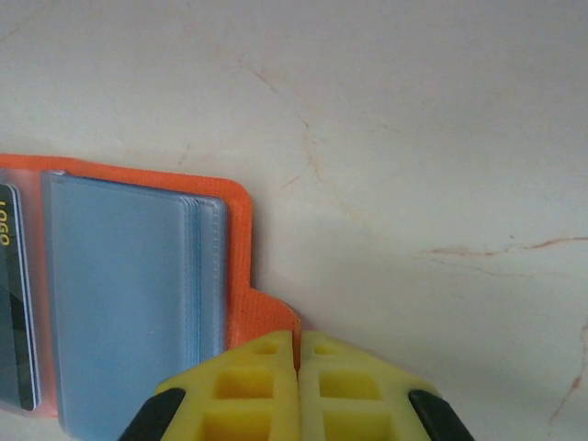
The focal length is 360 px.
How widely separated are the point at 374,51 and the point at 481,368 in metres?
0.08

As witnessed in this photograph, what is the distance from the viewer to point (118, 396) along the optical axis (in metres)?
0.12

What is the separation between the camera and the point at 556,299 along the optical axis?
8.2 centimetres

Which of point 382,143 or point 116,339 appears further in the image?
point 116,339

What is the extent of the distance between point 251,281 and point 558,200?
0.08m

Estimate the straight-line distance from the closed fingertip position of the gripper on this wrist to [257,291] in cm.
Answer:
1.9

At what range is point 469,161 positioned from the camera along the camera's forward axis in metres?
0.08

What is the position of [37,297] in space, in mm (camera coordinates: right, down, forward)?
(-88, 26, 123)

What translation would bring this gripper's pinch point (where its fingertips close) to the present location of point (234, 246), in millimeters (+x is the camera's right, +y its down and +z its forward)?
(-17, -26, 6)

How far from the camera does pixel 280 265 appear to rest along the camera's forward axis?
0.339 ft

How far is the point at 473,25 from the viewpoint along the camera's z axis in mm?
78

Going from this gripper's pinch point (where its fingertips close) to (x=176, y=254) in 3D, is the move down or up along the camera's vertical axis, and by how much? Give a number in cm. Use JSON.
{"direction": "up", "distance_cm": 2.4}

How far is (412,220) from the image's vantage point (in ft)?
0.29

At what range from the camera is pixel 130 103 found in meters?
0.11

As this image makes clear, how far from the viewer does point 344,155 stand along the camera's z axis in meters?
0.09

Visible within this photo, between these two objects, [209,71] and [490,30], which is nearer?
[490,30]

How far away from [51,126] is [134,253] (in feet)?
0.19

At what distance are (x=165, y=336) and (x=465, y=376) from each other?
0.271 feet

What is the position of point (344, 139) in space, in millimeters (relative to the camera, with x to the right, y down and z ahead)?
(13, -20, 91)

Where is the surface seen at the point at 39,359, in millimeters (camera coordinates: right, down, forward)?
(-89, 49, 126)

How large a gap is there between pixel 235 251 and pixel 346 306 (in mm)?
34

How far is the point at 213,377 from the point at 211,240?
39 mm

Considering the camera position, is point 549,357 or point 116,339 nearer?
point 549,357

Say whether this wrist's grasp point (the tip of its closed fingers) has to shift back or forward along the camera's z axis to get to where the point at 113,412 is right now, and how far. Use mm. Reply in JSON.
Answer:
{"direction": "forward", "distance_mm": 22}

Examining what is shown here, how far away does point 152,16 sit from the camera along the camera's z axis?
102 mm
